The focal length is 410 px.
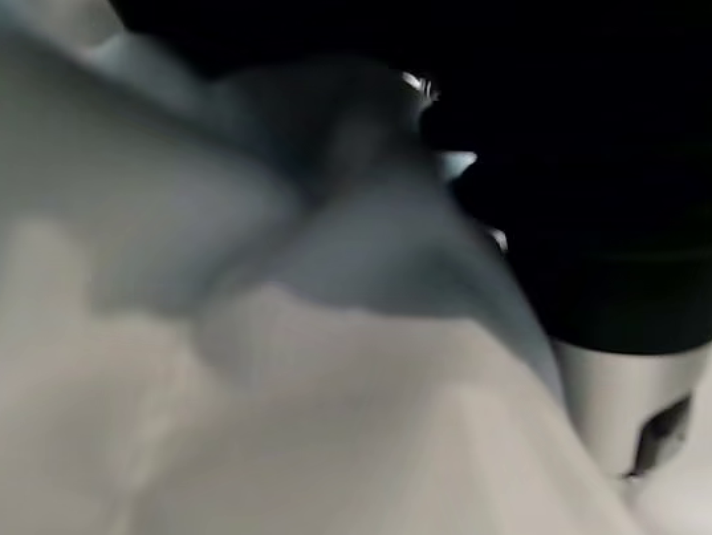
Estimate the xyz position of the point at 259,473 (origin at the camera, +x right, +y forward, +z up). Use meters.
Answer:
(-0.020, 0.085, -0.043)

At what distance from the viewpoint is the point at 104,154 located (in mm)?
122

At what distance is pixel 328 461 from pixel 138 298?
64 mm

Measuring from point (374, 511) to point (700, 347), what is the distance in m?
0.084

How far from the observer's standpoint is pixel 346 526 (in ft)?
0.259

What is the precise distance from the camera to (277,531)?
0.257 ft

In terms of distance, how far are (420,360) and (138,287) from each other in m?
0.075

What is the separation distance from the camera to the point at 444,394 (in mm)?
92

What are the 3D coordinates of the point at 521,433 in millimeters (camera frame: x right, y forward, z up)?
(37, 91, -37)

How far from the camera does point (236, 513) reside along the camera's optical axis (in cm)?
8.0

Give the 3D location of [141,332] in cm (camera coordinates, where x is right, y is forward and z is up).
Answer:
(-5.5, 10.5, -1.7)

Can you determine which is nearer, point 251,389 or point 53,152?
point 251,389

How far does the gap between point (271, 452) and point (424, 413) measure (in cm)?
3.4

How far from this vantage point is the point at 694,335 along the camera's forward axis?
9.4 cm

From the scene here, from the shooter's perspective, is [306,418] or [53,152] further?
[53,152]

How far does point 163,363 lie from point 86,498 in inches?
1.23

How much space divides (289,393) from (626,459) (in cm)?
9.7

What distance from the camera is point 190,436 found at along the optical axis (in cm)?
9.2

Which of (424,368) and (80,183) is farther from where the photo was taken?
(80,183)

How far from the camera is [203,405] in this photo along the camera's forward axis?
9.6cm

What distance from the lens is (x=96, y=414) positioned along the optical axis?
0.310 feet
